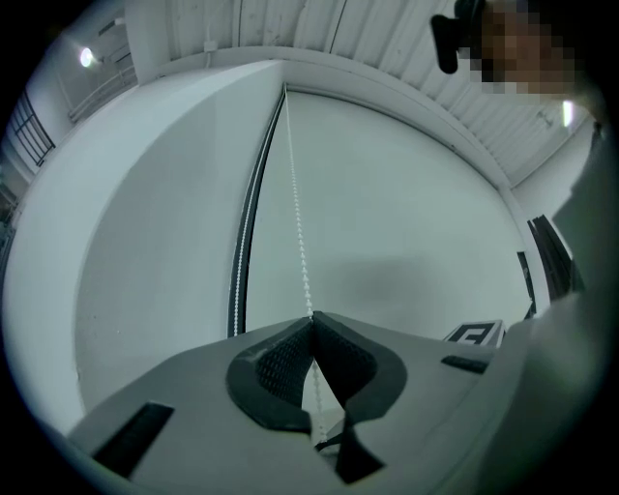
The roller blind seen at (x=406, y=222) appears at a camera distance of 328 mm.
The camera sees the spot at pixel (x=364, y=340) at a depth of 64 mm.
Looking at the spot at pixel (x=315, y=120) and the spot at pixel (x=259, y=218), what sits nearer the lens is the spot at pixel (x=259, y=218).
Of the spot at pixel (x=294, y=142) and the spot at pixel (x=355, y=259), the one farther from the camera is the spot at pixel (x=294, y=142).
